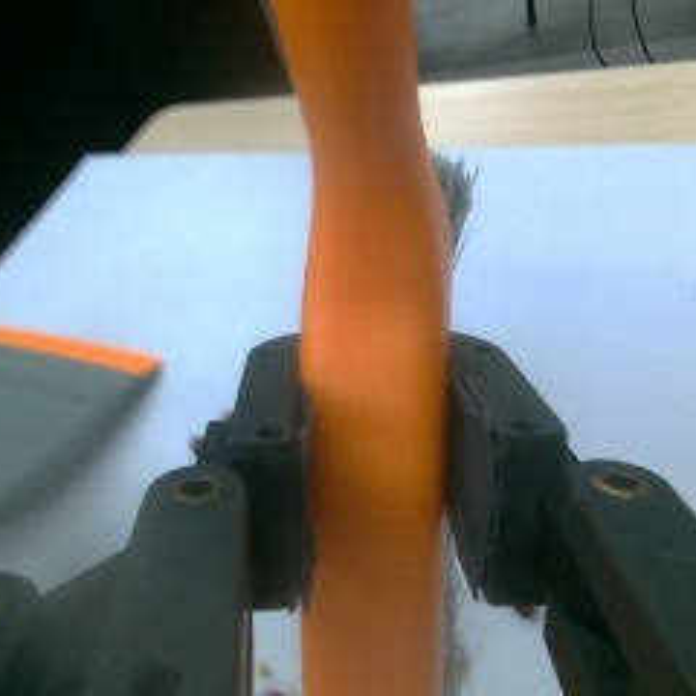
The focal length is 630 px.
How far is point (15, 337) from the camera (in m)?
0.438
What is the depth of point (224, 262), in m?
0.408
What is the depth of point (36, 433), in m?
0.373
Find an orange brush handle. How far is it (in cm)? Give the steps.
Pixel: (375, 323)
Edges: (303, 350), (445, 343)
Span in the image = √((445 - 303)² + (350 - 343)²) = 142 px
Actual span ≈ 2.0 cm
Depth = focal length × actual span / span in the image = 630 × 2.0 / 142 = 8.9 cm
